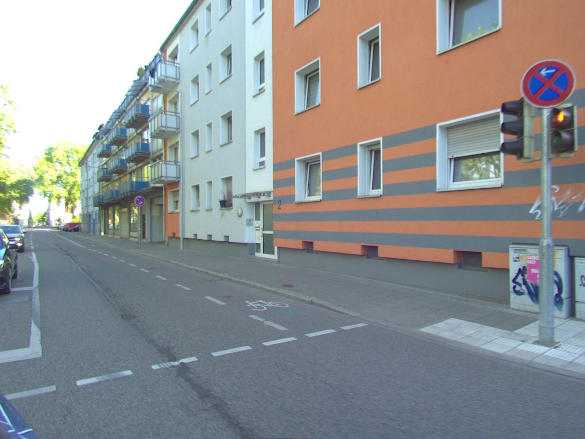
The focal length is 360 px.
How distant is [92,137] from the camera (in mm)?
55659

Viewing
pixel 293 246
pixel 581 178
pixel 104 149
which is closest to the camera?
pixel 581 178

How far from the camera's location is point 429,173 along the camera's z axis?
776cm

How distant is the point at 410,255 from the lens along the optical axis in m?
8.12

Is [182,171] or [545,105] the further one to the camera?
[182,171]

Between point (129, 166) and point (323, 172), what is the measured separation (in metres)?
28.0

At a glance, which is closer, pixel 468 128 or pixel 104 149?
pixel 468 128

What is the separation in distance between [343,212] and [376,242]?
53.4 inches

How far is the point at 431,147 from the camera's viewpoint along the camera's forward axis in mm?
7703

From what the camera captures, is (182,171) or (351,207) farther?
(182,171)

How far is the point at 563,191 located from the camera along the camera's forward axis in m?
5.84

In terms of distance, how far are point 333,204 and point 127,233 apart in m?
29.0

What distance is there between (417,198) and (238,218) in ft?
27.8

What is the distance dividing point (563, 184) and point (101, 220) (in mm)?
49435

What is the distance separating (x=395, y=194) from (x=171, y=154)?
1772cm

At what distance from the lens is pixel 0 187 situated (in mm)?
55533

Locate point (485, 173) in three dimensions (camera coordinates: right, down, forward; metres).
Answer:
(3.83, -0.90, 7.35)

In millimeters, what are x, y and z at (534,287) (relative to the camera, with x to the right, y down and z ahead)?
(3940, 1072, 6029)

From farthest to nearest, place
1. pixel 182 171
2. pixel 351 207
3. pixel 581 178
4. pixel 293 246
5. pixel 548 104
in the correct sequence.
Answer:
pixel 182 171, pixel 293 246, pixel 351 207, pixel 581 178, pixel 548 104

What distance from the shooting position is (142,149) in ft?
86.9

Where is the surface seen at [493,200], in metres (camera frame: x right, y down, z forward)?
(3.64, -0.34, 6.69)

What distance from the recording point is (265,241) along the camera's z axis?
1433 cm

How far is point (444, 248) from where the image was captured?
7.49 metres
